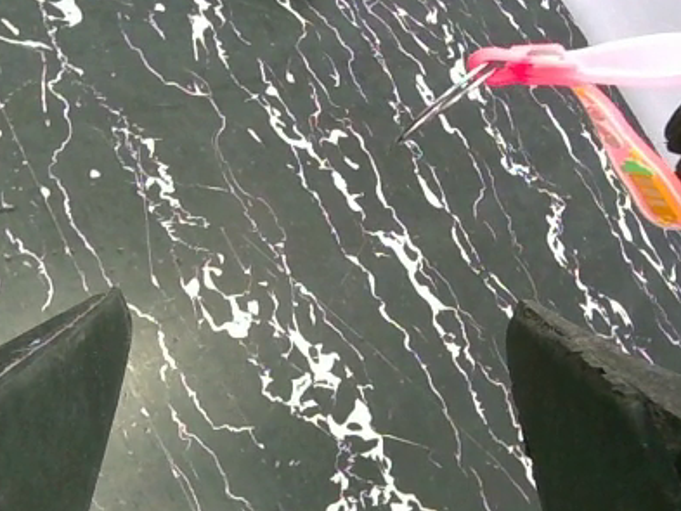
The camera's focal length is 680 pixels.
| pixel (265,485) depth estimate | 0.320 metres |
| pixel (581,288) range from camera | 0.523 metres |
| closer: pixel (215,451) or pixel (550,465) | pixel (550,465) |
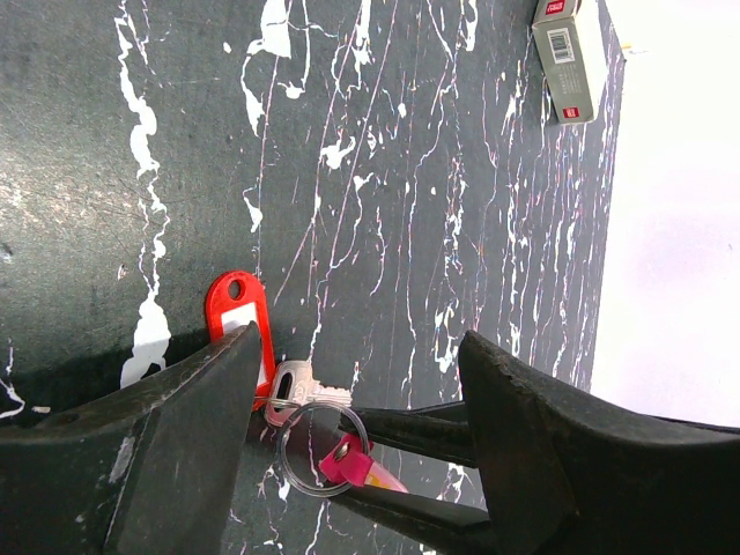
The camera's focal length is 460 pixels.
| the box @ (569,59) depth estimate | 0.356 metres |
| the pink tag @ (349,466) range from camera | 0.147 metres |
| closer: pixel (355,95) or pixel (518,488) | pixel (518,488) |
